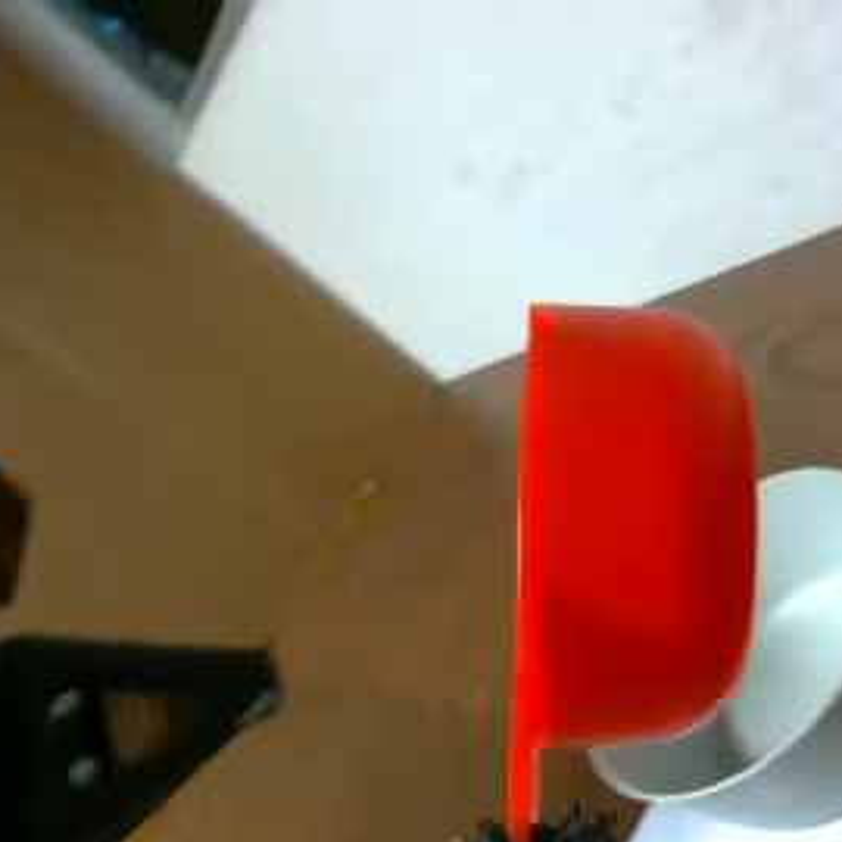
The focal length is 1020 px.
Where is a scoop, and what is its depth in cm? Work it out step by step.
Location: (637, 419)
Edge pixels: (518, 592), (752, 601)
Size in pixels = sqrt((752 - 518)**2 + (601 - 592)**2) = 234 px
True size ~ 2.3 cm
Depth = focal length * true size / size in pixels = 1020 * 2.3 / 234 = 10.0 cm
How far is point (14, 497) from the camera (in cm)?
33.9
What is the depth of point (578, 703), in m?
0.10
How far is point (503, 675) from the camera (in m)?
0.60
